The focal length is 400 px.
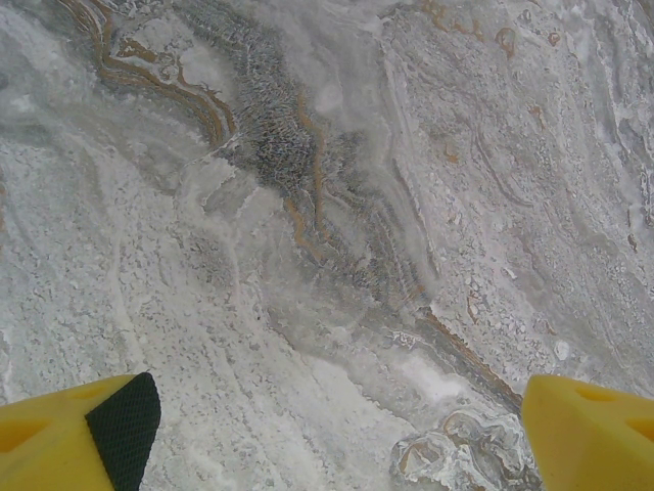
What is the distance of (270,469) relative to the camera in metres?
0.16

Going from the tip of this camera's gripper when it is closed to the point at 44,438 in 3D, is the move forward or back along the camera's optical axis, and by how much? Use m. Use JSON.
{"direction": "back", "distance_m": 0.030}

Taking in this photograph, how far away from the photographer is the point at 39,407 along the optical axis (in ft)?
0.24

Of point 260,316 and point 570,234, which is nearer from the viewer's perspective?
point 260,316

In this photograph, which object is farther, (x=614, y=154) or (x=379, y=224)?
(x=614, y=154)

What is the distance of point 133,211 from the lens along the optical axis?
149mm

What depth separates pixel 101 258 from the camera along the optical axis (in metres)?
0.14

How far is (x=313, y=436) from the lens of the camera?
0.17 m

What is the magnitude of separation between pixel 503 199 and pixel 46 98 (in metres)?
0.20

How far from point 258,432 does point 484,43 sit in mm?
215

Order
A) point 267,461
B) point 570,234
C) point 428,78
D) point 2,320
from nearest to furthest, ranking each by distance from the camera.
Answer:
point 2,320 → point 267,461 → point 428,78 → point 570,234

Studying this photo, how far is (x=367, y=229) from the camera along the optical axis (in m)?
0.18

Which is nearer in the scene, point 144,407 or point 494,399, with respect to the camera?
point 144,407

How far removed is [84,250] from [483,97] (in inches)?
7.65

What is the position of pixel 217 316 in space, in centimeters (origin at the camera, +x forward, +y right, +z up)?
(15.7, -4.5, -2.8)

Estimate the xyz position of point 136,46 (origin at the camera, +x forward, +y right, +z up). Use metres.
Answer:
(0.152, -0.075, 0.076)

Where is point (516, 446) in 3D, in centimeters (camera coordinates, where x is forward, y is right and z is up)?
(20.1, 9.3, -10.1)

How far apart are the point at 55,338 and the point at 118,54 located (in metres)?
0.11

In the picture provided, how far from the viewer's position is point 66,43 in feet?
0.47

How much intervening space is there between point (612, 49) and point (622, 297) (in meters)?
0.15

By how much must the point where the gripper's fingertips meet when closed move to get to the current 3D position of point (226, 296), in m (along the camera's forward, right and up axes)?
(0.066, -0.043, 0.015)

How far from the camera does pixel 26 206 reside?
0.451ft

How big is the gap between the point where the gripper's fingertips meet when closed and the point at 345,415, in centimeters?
8.8

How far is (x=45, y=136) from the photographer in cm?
14.1

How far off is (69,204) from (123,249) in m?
0.02

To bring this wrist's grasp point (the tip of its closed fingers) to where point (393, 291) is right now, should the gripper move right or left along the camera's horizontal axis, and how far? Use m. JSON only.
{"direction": "right", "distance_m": 0.027}

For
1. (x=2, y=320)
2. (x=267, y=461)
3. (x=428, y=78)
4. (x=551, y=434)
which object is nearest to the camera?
(x=551, y=434)
